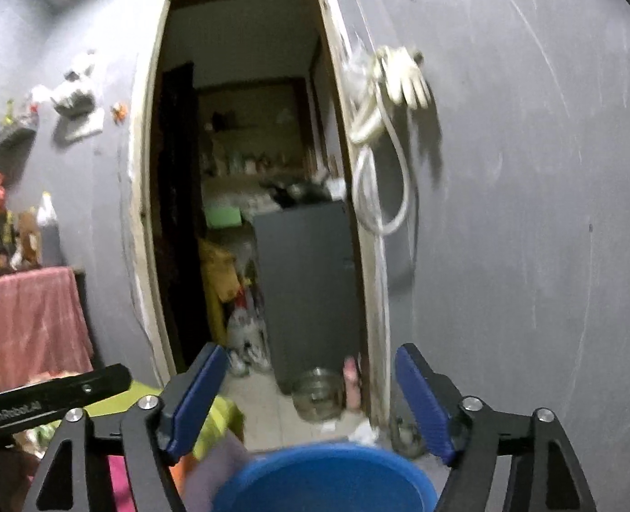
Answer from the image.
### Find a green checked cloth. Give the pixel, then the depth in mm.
I don't see the green checked cloth anywhere in the frame.

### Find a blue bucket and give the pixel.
[264, 496]

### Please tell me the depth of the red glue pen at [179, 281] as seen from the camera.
This photo doesn't show any red glue pen.

